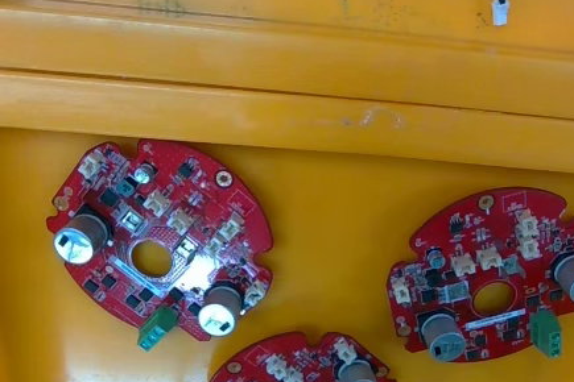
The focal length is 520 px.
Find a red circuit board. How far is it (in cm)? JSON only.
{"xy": [198, 196], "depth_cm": 20.6}
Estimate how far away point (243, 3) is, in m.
0.19
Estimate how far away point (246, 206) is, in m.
0.21
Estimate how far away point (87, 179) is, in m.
0.20
